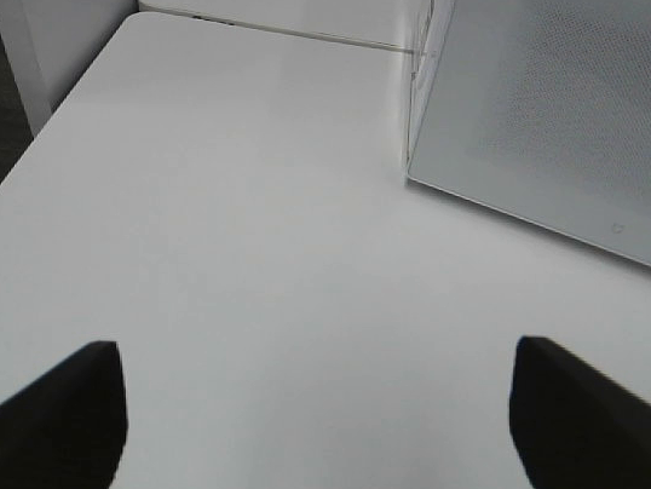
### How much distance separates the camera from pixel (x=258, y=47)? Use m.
0.670 m

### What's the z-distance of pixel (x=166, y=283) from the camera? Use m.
0.450 m

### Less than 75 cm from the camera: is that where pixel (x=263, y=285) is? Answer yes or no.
yes

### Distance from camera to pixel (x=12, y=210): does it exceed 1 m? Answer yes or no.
no

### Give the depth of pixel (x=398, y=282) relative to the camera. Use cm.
46.9 cm

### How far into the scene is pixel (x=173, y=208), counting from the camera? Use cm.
50.0 cm

